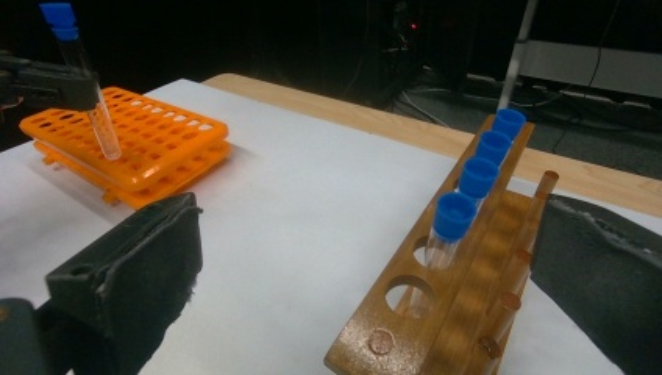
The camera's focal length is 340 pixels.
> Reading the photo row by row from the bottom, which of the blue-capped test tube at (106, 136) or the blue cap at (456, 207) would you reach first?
the blue cap
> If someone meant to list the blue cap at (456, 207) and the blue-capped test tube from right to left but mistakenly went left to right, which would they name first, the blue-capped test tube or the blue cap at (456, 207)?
the blue-capped test tube
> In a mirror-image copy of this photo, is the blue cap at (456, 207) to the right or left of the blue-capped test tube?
left
